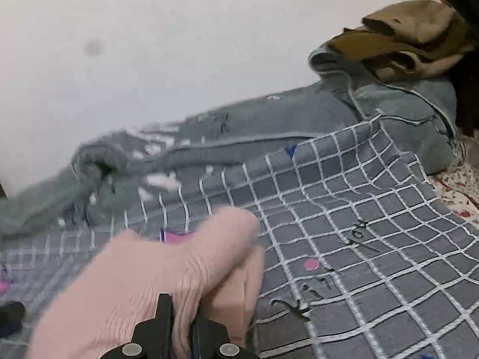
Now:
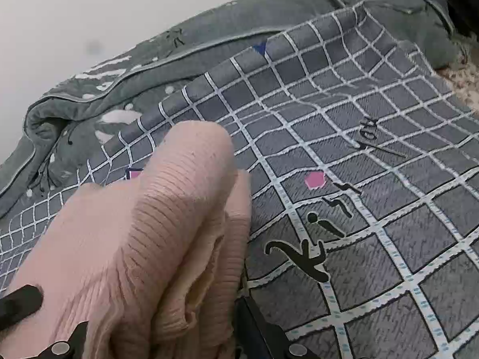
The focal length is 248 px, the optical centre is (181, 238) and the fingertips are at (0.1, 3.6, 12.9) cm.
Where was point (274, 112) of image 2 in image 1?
[290, 208]
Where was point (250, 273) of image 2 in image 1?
[259, 315]
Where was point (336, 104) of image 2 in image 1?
[338, 208]
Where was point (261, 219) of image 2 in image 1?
[270, 285]
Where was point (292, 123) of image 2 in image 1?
[302, 220]
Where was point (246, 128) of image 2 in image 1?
[267, 218]
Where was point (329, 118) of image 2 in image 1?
[331, 219]
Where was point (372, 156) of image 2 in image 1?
[355, 250]
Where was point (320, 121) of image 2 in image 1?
[323, 220]
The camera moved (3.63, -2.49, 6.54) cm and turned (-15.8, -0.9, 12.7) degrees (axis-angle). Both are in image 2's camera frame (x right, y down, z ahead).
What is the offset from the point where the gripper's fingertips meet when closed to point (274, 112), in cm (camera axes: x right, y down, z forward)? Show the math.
Same point in image 1: (290, 208)
Lens distortion: too large to triangulate
Depth: about 24.7 cm
Right of the camera: about 10.9 cm
Down from the camera: about -14.7 cm
From the fingertips = (right, down, depth) - fingertips = (10.9, -14.7, 24.7) - (0.1, 3.6, 12.9) = (10.8, -18.3, 11.8) cm
If I closed now, would that point be between the fingertips? no
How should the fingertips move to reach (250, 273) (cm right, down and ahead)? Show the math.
Same point in image 1: (259, 315)
Lens distortion: too large to triangulate
Depth: about 13.0 cm
Right of the camera: about 3.8 cm
Down from the camera: about 1.9 cm
From the fingertips = (right, down, depth) - fingertips = (3.8, 1.9, 13.0) - (0.1, 3.6, 12.9) = (3.7, -1.7, 0.1) cm
If I closed now, would that point be between the fingertips? maybe
